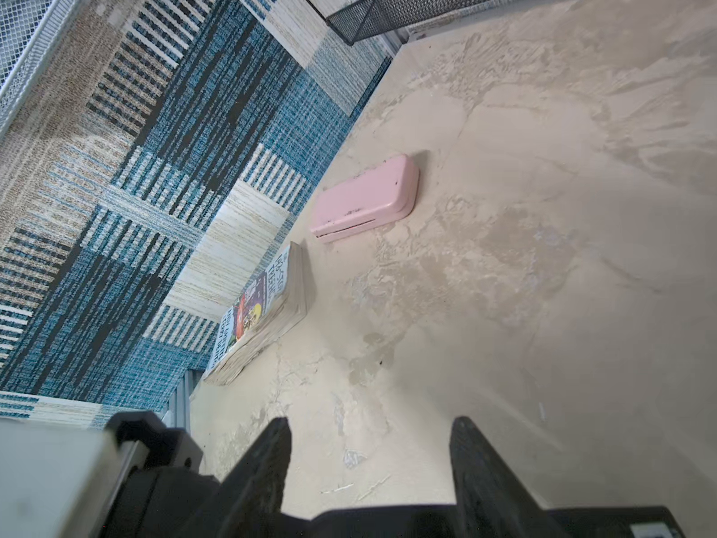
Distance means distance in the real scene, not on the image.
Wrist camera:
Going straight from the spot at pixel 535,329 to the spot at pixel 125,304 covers 618 mm.
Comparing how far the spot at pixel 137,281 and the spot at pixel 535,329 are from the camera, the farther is the spot at pixel 137,281.
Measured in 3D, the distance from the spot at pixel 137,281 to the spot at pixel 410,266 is 487 mm.
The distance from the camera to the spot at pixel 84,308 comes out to 511 mm.
